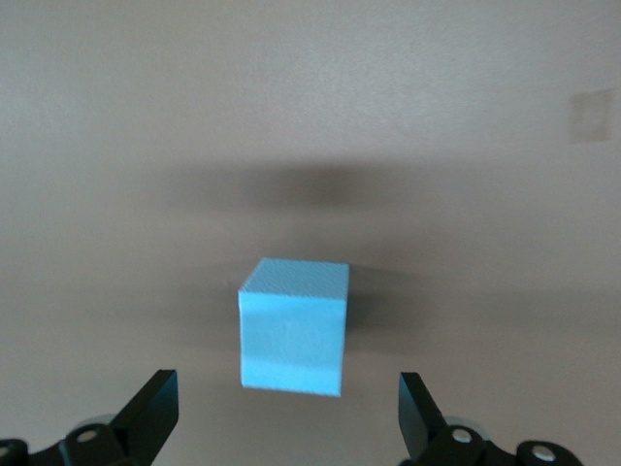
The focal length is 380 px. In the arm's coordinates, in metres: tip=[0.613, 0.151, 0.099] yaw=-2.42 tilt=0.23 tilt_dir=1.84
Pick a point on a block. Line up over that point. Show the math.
Block: at (294, 325)
Spot straight below the gripper: (301, 330)
Error right in the image ≈ -0.004 m
Error up in the image ≈ 0.003 m
Image right, in the arm's axes = (cos(yaw), sin(yaw)) = (cos(-2.42), sin(-2.42)) = (-0.751, -0.661)
Image up, in the arm's axes = (-sin(yaw), cos(yaw)) = (0.661, -0.751)
Move = error right × image right + error up × image up = -0.004 × (-0.751, -0.661) + 0.003 × (0.661, -0.751) = (0.005, 0.000) m
Target = tip + move = (0.613, 0.151) + (0.005, 0.000) = (0.618, 0.151) m
Length of the move = √(0.005² + 0.000²) = 0.005 m
Lined up already (within 0.02 m)? 0.005 < 0.02, so yes
